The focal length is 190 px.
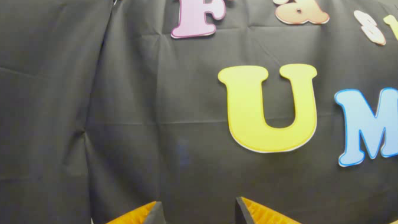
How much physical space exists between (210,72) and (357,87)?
1.899 feet

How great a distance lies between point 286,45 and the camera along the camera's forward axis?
0.622 meters

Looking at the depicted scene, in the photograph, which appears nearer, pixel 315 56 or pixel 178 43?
pixel 315 56

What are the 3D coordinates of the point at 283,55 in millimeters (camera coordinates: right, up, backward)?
(313, 239, -615)

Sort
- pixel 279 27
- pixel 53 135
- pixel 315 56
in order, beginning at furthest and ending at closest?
pixel 279 27
pixel 315 56
pixel 53 135

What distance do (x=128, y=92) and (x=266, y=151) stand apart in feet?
1.794

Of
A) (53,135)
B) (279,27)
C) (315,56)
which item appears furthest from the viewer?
(279,27)

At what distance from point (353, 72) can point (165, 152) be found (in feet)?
2.607

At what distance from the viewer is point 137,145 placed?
0.634 metres

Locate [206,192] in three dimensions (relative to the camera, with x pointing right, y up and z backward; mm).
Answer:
(23, -304, -568)

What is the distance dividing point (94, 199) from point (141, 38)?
0.815 m

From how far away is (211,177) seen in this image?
576 mm

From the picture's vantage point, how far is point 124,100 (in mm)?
676

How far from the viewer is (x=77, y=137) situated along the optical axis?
0.623 meters

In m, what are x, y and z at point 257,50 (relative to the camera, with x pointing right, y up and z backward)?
(0.217, 0.261, -0.643)

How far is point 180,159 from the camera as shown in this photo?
0.604 m

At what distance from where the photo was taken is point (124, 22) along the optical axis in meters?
0.800

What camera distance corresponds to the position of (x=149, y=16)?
30.84 inches

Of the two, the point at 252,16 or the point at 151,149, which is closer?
the point at 151,149

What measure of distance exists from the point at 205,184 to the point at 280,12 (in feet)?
2.764

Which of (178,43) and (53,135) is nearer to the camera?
(53,135)

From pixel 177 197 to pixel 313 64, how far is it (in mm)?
724

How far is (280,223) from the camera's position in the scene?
0.332 feet
